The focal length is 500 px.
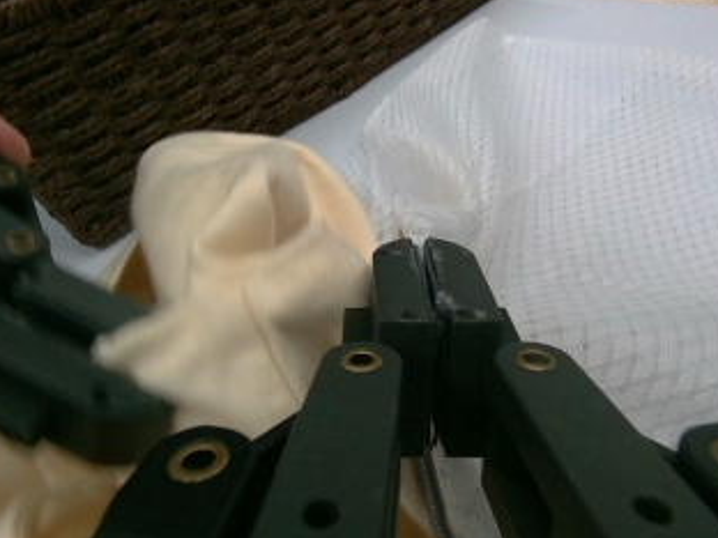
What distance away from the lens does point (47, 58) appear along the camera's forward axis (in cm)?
23.6

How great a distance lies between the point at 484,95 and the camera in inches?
11.19

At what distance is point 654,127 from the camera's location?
242 mm

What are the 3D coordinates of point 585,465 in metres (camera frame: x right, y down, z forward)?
(0.024, 0.021, 0.052)

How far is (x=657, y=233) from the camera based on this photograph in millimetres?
199

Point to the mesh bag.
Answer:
(686, 221)

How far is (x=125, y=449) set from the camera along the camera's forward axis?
9.3cm

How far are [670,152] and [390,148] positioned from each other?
0.14 m

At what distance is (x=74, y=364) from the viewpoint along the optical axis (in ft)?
0.31

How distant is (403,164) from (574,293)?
0.11 meters

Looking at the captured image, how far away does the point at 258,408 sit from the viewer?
0.331 ft

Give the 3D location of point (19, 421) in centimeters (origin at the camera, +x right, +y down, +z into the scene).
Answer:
(-6.6, 3.0, 10.1)

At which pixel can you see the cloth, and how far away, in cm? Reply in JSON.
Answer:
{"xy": [249, 256], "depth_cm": 11.3}

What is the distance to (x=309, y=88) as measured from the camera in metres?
0.32

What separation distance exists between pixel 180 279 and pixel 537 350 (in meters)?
0.08

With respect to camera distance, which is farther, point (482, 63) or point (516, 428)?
point (482, 63)

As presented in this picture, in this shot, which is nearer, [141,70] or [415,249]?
[415,249]

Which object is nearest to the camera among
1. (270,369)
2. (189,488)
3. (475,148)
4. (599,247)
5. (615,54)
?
(189,488)

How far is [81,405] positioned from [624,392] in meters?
0.15
